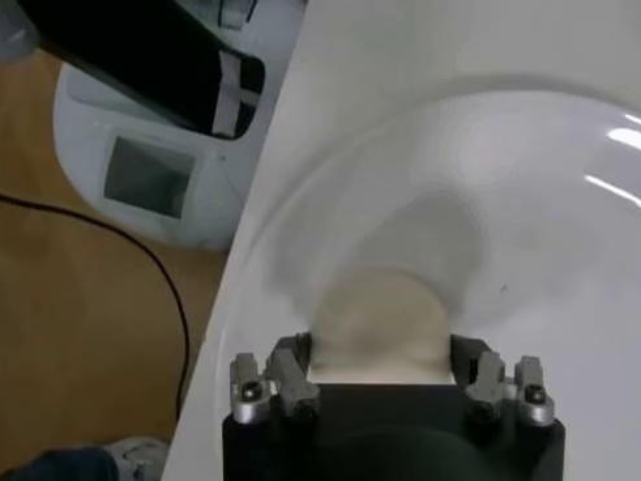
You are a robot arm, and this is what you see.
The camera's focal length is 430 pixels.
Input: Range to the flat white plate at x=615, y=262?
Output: 22.3 centimeters.
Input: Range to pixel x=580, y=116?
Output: 21.8 centimeters.
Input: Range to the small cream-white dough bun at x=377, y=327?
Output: 22.4 centimeters.
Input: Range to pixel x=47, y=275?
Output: 113.2 centimeters.
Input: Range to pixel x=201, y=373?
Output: 25.8 centimeters.
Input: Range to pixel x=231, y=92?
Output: 81.2 centimeters.
